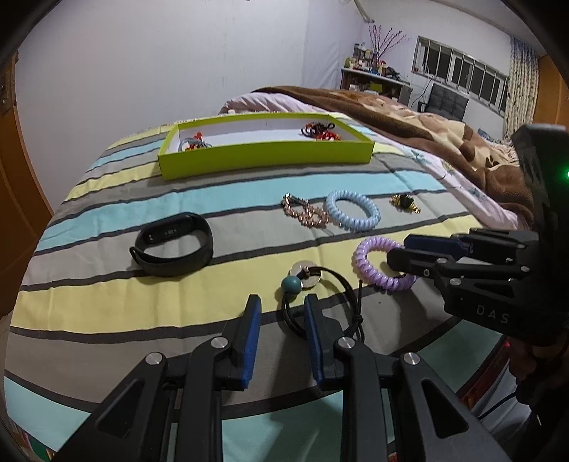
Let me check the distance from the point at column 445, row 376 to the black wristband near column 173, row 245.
About 0.220 m.

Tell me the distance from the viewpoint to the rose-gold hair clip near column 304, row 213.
That's 0.192 m.

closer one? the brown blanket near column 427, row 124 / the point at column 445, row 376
The point at column 445, row 376 is the nearer one.

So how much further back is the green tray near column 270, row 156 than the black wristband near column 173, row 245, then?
Just about 0.079 m.

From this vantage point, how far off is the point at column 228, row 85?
Close to 1.133 m.

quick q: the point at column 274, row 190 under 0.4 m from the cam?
Yes.

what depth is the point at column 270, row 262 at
0.154 m, roughly.

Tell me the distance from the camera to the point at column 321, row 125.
0.317 m.

